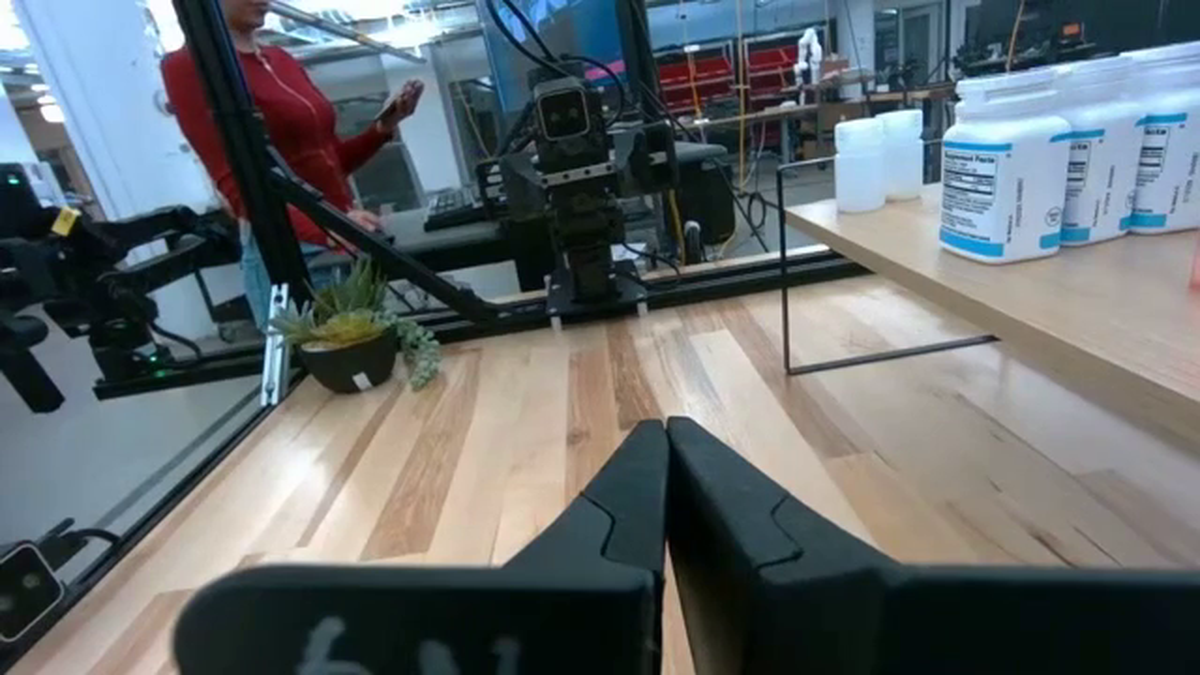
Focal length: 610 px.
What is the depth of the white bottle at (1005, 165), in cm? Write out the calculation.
Real span ≈ 8.6 cm
Endpoints: (1001, 261), (1009, 76)
Span in pixels = sqrt((1009 - 1001)^2 + (261 - 76)^2) = 185 px
Distance = focal length * real span / span in pixels = 610 * 8.6 / 185 = 28.4 cm
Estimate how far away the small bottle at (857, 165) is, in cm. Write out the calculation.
Real span ≈ 3.3 cm
Endpoints: (835, 167), (884, 164)
Span in pixels = sqrt((884 - 835)^2 + (167 - 164)^2) = 49 px
Distance = focal length * real span / span in pixels = 610 * 3.3 / 49 = 41.1 cm
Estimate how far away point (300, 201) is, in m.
0.730
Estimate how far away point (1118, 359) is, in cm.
19.3
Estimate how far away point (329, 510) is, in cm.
44.9
